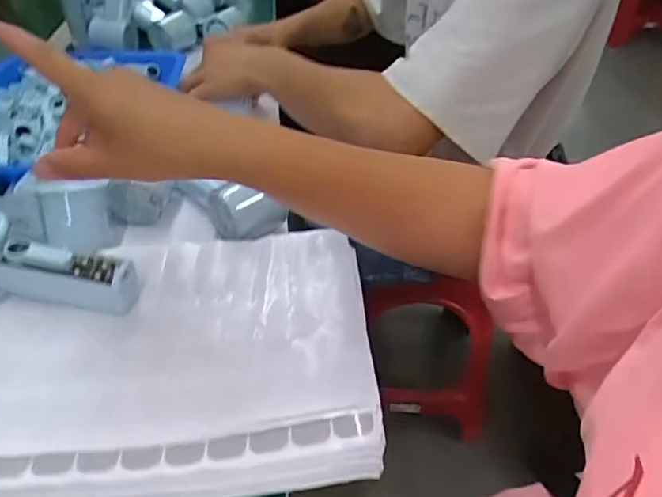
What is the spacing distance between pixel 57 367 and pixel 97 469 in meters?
0.089

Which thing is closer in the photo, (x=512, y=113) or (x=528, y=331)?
(x=528, y=331)

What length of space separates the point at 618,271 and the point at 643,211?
3.2 cm

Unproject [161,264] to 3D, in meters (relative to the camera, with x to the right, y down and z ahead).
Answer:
(-0.148, 0.014, 0.470)

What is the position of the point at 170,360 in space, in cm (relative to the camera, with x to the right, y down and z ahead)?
(-11.7, 8.1, 39.1)

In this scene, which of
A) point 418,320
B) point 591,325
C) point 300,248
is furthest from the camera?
point 418,320

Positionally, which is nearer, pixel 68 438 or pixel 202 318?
pixel 68 438

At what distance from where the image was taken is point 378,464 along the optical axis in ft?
1.041

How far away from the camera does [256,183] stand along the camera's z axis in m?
0.332

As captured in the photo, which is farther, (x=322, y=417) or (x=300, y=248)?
(x=300, y=248)

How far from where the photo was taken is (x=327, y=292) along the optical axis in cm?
43.0

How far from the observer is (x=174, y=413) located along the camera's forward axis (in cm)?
35.3

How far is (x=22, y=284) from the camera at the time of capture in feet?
1.341

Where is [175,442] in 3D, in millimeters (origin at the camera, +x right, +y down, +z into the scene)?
(-97, 121, 336)

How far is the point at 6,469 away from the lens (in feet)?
1.058

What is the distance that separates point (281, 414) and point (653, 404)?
206 millimetres

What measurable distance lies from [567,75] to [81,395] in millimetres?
526

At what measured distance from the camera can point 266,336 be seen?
0.401 meters

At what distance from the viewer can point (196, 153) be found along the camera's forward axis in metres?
0.316

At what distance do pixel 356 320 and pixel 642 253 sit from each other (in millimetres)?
194

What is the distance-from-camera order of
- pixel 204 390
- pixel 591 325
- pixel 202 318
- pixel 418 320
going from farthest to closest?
pixel 418 320 → pixel 202 318 → pixel 204 390 → pixel 591 325

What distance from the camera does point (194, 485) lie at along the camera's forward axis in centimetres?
32.3

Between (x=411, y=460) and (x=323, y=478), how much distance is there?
714 millimetres
